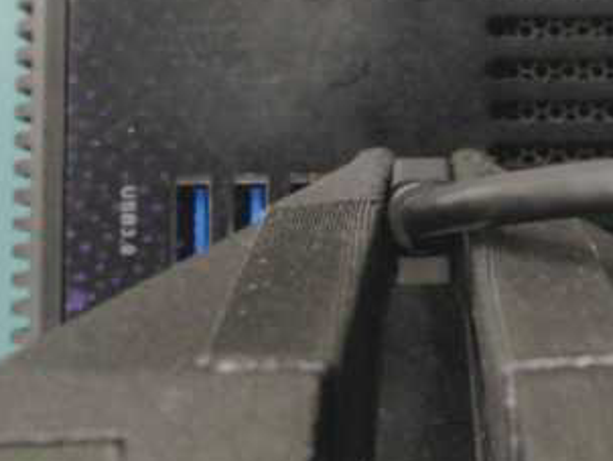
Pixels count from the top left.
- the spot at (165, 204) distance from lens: 19.6 cm
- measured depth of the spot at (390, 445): 19.3 cm
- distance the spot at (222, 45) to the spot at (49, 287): 4.3 cm
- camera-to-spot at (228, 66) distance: 19.6 cm
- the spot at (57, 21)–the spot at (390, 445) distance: 7.9 cm
